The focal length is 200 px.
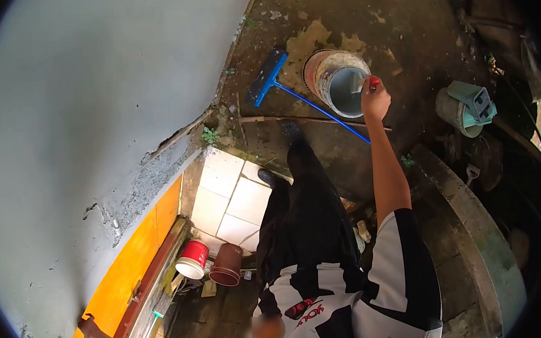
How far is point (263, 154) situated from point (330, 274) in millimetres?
1103

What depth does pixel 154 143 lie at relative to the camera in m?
0.639

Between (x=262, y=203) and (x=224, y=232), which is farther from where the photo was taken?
(x=224, y=232)

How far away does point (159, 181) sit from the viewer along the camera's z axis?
823mm

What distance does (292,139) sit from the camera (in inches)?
50.72

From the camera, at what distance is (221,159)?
1.439 m

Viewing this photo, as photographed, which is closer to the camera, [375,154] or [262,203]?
[375,154]

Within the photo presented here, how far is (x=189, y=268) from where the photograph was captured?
1670mm

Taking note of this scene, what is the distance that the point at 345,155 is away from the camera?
138.6 centimetres

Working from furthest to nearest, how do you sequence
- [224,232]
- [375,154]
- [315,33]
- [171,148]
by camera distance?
[224,232] > [315,33] > [171,148] > [375,154]

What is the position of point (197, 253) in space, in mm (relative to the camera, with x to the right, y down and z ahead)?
(-787, 922, 1875)

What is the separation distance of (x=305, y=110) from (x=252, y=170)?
1.954 ft

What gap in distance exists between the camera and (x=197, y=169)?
1500mm

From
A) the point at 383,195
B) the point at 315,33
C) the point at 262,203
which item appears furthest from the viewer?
the point at 262,203

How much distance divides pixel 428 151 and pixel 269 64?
1.181 meters

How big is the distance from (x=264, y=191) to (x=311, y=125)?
0.613 meters

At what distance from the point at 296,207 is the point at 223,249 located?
1.577m

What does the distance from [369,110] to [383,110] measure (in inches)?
1.84

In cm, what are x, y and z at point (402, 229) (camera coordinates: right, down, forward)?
(154.6, 70.7, 181.2)

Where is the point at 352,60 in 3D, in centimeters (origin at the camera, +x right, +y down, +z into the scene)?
(36.5, -47.0, 70.0)

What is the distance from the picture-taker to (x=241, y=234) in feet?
6.155

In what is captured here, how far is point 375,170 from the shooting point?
43.0 cm
